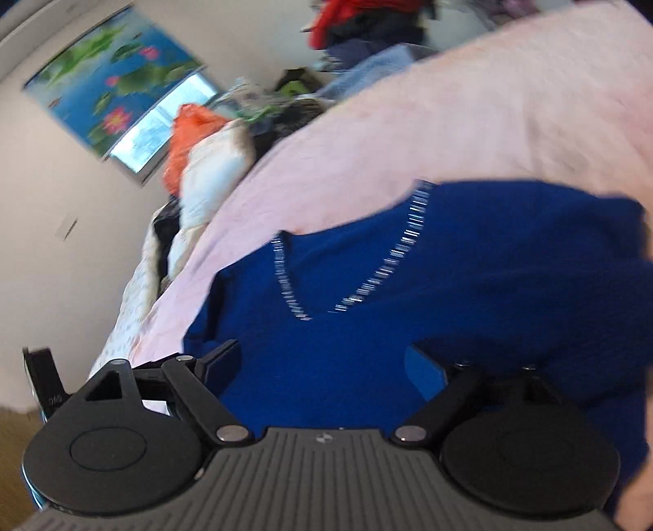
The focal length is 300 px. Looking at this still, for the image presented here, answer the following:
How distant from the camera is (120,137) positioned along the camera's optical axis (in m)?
1.767

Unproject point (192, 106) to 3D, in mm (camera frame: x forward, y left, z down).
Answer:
(1049, 532, -683)

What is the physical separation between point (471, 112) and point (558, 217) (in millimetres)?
184

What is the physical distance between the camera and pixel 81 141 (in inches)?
61.90

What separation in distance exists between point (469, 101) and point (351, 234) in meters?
0.207

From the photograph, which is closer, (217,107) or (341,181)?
(341,181)

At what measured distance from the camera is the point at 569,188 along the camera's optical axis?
0.428 feet

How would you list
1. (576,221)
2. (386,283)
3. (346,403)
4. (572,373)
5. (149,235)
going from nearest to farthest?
1. (572,373)
2. (576,221)
3. (346,403)
4. (386,283)
5. (149,235)

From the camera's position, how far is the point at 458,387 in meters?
0.074

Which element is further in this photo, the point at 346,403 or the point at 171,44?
the point at 171,44

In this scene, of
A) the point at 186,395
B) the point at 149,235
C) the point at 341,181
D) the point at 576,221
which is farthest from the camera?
the point at 149,235

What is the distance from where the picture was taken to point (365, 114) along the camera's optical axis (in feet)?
1.481

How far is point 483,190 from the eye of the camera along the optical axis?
180 millimetres

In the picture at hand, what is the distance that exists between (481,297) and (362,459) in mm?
125

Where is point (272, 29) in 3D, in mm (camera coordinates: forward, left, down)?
(2037, 430, -2144)

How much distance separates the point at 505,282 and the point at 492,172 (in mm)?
102

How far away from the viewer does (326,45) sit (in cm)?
146.3

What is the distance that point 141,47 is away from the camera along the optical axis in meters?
1.734

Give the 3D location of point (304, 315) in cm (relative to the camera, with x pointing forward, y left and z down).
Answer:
(24.7, 1.4, 3.6)

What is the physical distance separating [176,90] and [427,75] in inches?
97.90

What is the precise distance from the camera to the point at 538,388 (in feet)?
0.225

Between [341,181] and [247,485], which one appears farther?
[341,181]

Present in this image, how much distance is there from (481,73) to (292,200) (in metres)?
0.322
